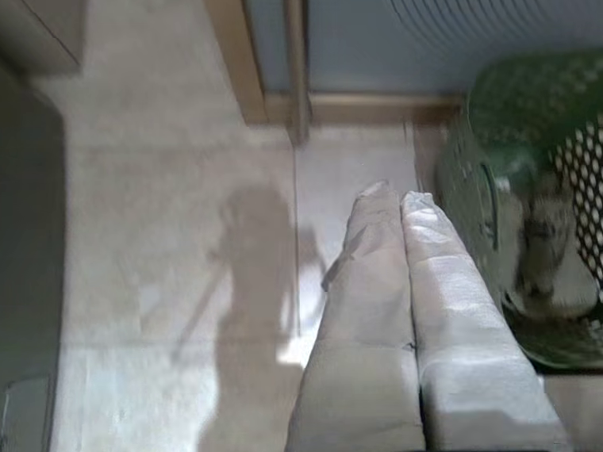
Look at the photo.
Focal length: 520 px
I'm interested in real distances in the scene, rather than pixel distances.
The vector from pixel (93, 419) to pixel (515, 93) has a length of 0.858 meters.
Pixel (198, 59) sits 0.978 meters from the camera.
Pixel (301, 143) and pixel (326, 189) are 0.095 meters apart.
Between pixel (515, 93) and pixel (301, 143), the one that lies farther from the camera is pixel (301, 143).
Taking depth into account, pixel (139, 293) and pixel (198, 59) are 0.442 meters apart.
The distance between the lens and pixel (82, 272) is 0.914 meters.
